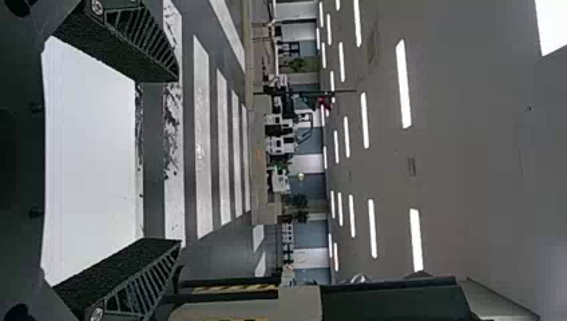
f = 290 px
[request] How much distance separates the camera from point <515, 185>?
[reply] 84.9 in
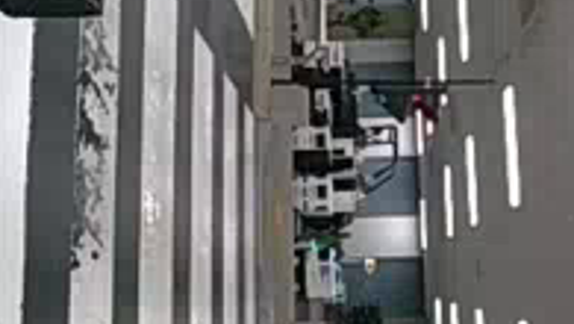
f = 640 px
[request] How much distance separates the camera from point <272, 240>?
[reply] 275.2 in
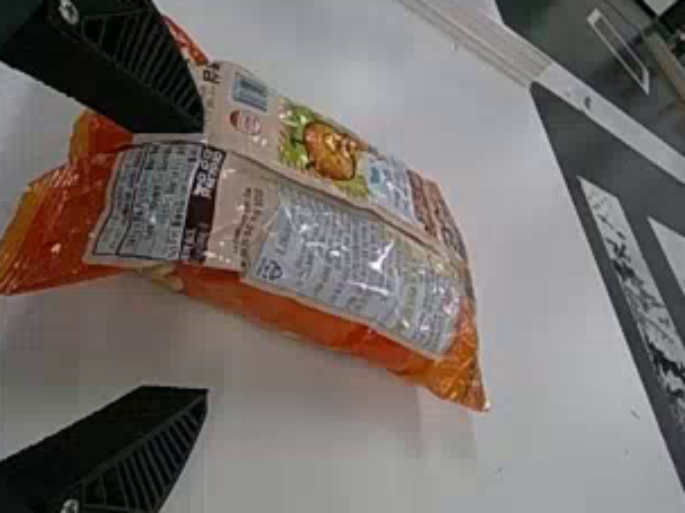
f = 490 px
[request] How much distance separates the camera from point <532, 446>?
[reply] 12.3 in
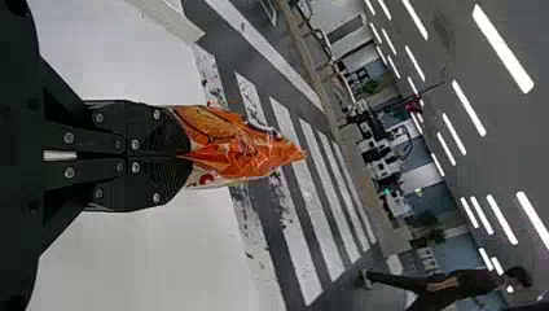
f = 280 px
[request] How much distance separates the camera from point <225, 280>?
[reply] 17.6 in
